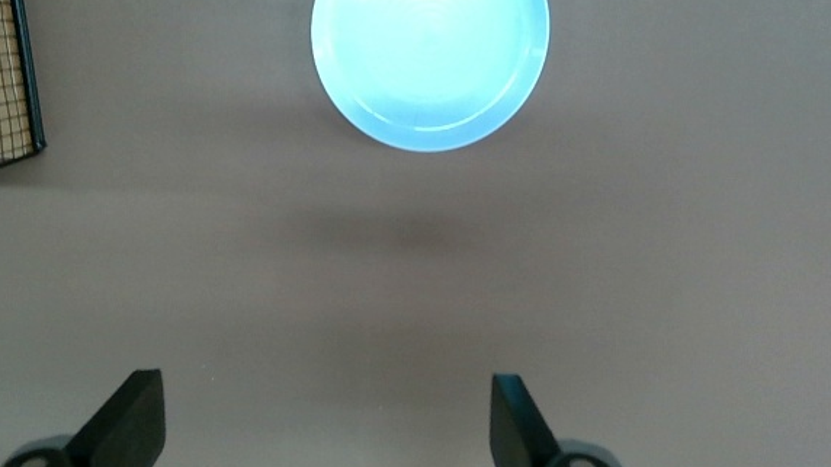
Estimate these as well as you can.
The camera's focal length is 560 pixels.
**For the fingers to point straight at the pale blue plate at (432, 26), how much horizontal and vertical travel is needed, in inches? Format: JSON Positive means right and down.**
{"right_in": 2.5, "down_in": -5.9}

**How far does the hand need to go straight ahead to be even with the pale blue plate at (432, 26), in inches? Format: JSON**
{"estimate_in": 12.0}

